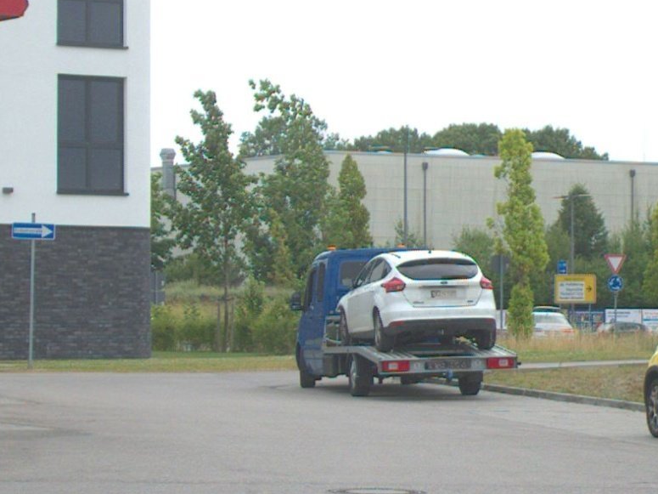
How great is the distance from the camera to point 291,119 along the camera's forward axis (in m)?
67.8

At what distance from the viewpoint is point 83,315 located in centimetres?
6298

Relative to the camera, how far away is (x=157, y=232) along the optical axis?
6387cm

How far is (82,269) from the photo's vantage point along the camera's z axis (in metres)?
62.9

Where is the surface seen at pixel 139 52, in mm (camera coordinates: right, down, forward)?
(-4134, -4219, 63862)

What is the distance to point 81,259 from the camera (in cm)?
6291

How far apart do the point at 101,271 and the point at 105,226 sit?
988 millimetres

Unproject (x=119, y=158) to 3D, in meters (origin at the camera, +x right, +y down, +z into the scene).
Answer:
(-4.58, -1.92, 63.66)

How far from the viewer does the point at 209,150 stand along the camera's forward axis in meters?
73.8

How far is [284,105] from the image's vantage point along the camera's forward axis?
223 ft

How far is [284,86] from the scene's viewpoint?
68097 mm

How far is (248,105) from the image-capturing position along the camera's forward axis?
74072mm

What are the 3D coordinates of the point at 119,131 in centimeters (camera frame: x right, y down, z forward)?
(-457, -250, 6370)
